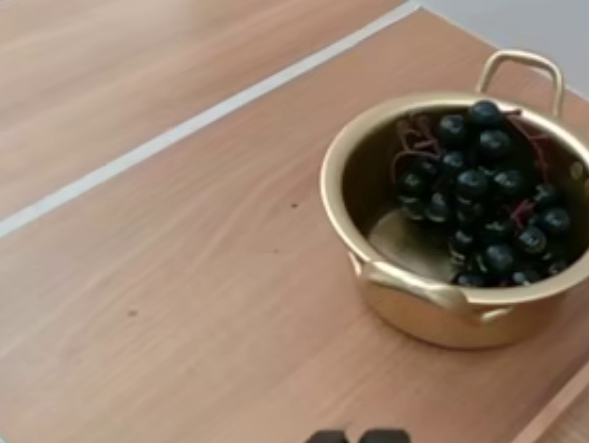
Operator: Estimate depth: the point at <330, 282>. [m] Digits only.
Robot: 0.488
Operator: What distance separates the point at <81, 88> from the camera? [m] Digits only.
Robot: 0.624
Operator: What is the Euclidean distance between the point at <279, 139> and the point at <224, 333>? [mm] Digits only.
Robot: 166
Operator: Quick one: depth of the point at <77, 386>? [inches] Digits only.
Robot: 17.6
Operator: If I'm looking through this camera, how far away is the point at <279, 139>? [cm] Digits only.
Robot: 58.0
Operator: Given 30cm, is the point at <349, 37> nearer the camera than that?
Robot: No.
